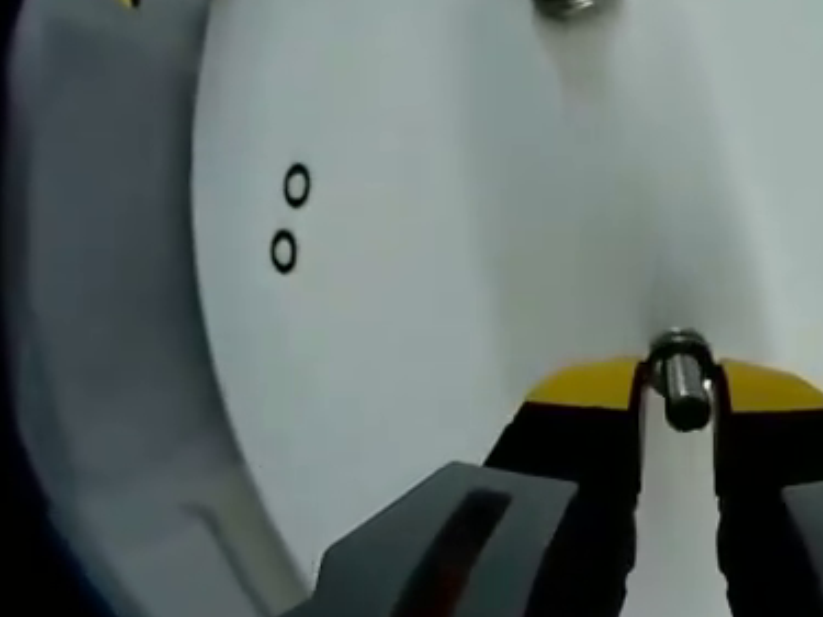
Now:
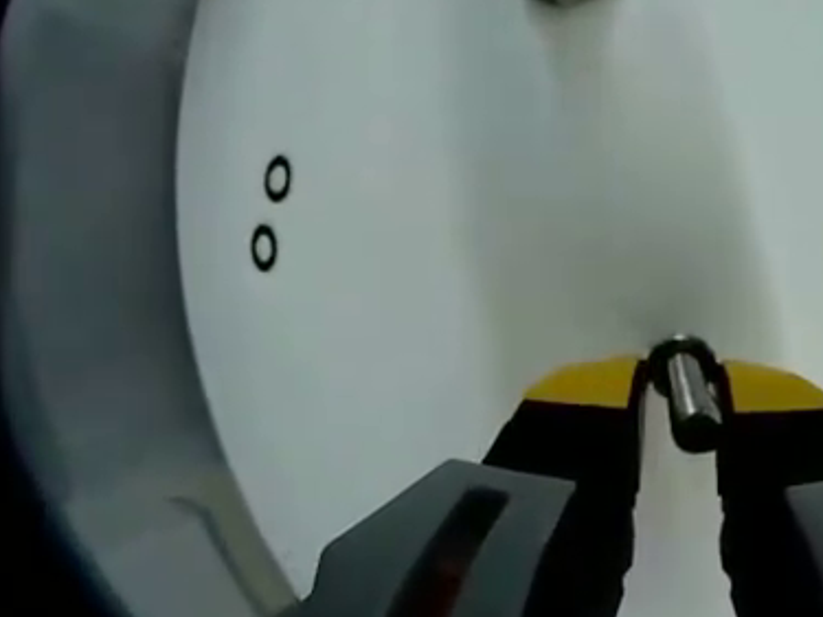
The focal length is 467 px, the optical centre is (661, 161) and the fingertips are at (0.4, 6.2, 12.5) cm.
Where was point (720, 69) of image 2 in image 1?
[716, 81]
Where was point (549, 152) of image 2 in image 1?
[555, 162]
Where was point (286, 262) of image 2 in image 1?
[305, 266]
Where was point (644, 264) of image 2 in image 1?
[643, 269]
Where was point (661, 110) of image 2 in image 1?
[660, 122]
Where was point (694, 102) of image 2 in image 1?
[691, 113]
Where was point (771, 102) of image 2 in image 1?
[764, 112]
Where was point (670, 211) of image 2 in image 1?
[668, 218]
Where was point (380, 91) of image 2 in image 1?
[395, 102]
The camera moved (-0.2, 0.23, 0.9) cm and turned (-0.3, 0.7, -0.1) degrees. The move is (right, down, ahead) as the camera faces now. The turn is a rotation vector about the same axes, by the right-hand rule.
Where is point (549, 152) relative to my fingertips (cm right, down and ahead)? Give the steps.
In image 1: (555, 162)
Lens distortion: small
Without the rotation = (555, 162) rotated by (0.3, -0.7, 0.1) degrees = (549, 159)
Parallax in y = 159 - 152 = 7 px, too small to triangulate
Estimated depth ~ 14.4 cm
Right of the camera = (x - centre x) * depth / focal length = (549 - 661) * 14.4 / 467 = -3.5 cm
Down from the camera = (y - centre y) * depth / focal length = (152 - 161) * 14.4 / 467 = -0.3 cm
From the fingertips = (right, down, depth) - fingertips = (-3.5, -0.3, 14.4) - (0.4, 6.2, 12.5) = (-3.9, -6.5, 1.9) cm
Is that point where the fingertips would close? no
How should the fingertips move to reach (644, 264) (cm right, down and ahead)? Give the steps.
In image 1: (643, 269)
Lens distortion: small
Without the rotation = (643, 269) rotated by (0.3, -0.7, 0.1) degrees = (637, 266)
Parallax in x = 637 - 644 = -7 px, too small to triangulate
Estimated depth ~ 13.7 cm
Right of the camera = (x - centre x) * depth / focal length = (644 - 661) * 13.7 / 467 = -0.5 cm
Down from the camera = (y - centre y) * depth / focal length = (264 - 161) * 13.7 / 467 = 3.0 cm
From the fingertips = (right, down, depth) - fingertips = (-0.5, 3.0, 13.7) - (0.4, 6.2, 12.5) = (-0.9, -3.2, 1.2) cm
Is that point where the fingertips would close? no
